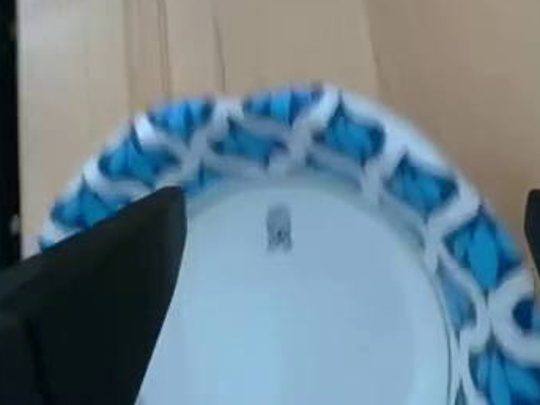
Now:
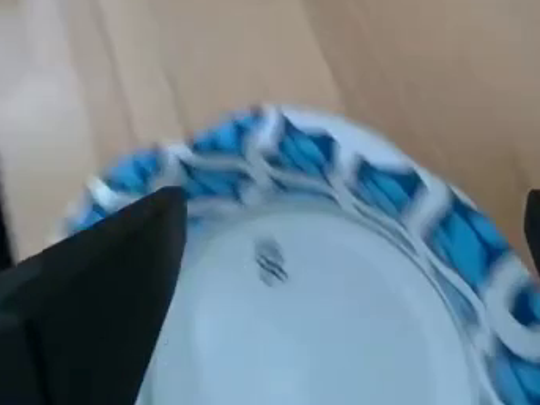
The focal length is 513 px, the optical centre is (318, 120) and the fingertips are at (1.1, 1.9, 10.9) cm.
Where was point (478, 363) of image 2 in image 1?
[460, 357]
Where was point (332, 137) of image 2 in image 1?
[384, 131]
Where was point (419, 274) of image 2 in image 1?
[420, 268]
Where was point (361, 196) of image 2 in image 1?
[392, 187]
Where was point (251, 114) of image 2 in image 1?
[311, 91]
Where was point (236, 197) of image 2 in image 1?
[265, 163]
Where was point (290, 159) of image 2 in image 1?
[336, 141]
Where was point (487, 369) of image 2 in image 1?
[470, 363]
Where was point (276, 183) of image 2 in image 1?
[308, 158]
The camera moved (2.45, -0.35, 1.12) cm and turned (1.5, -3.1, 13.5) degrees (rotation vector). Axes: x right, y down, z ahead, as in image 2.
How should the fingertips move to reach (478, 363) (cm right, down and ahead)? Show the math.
Same point in image 1: (460, 357)
Lens distortion: small
Corrected for the turn = (460, 357) rotated by (-1.5, 3.1, -13.5) degrees = (547, 334)
Parallax in x = 547 - 478 = 69 px
Pixels from centre = 547 - 318 = 229 px
Depth = (focal length * move right - pixels from centre * move ahead) / parallax = (513 * 2.45 - 229 * 1.12) / 69 = (1256.85 - 256.48) / 69 = 1000.37 / 69 = 14.5 cm
Right of the camera = (x - centre x) * depth / focal length = (478 - 318) * 14.5 / 513 = 4.5 cm
Down from the camera = (y - centre y) * depth / focal length = (363 - 120) * 14.5 / 513 = 6.9 cm
From the fingertips = (right, down, depth) - fingertips = (4.5, 6.9, 14.5) - (1.1, 1.9, 10.9) = (3.4, 5.0, 3.6) cm
Between the fingers? no
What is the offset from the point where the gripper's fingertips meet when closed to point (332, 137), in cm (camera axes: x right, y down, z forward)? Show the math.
Same point in image 1: (384, 131)
Lens distortion: small
Corrected for the turn = (384, 131) rotated by (-1.5, 3.1, -13.5) degrees = (415, 125)
Parallax in x = 415 - 332 = 83 px
Pixels from centre = 415 - 318 = 97 px
Depth = (focal length * move right - pixels from centre * move ahead) / parallax = (513 * 2.45 - 97 * 1.12) / 83 = (1256.85 - 108.64) / 83 = 1148.21 / 83 = 13.8 cm
Right of the camera = (x - centre x) * depth / focal length = (332 - 318) * 13.8 / 513 = 0.4 cm
Down from the camera = (y - centre y) * depth / focal length = (137 - 120) * 13.8 / 513 = 0.5 cm
From the fingertips = (right, down, depth) - fingertips = (0.4, 0.5, 13.8) - (1.1, 1.9, 10.9) = (-0.7, -1.4, 2.9) cm
Between the fingers? no
